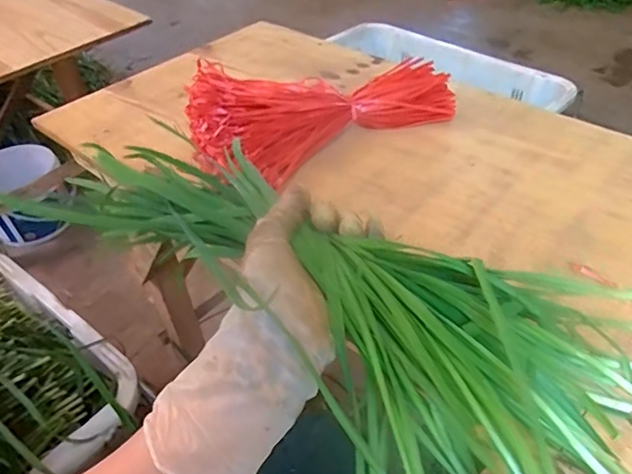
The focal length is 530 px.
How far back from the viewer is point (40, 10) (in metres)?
1.117

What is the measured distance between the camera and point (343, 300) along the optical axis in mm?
303

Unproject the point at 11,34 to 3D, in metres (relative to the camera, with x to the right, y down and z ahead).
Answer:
(-0.593, -0.394, 1.041)

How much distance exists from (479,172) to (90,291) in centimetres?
105.5

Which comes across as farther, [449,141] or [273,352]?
[449,141]

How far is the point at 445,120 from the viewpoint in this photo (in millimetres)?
697

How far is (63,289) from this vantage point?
1331 mm

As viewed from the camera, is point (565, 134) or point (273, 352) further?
point (565, 134)

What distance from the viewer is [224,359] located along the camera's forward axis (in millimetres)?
284

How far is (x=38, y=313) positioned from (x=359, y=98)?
60.8cm

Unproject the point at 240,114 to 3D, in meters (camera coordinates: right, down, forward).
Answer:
(-0.085, -0.139, 0.605)

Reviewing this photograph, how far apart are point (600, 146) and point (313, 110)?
348 mm

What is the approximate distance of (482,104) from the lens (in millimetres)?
730

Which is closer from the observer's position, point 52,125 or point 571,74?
point 52,125

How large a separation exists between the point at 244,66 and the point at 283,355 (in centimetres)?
67.5

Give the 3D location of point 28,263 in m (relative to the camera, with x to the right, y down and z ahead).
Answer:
(-0.756, 0.071, 1.405)

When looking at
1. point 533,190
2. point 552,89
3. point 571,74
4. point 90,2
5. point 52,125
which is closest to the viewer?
point 533,190

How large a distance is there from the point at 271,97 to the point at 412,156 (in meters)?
0.184

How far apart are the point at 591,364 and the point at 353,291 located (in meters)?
0.134

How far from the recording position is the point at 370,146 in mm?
654

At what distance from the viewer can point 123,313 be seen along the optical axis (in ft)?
4.505

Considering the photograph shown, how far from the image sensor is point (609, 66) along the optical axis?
2.187 m

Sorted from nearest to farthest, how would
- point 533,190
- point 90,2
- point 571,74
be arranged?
1. point 533,190
2. point 90,2
3. point 571,74
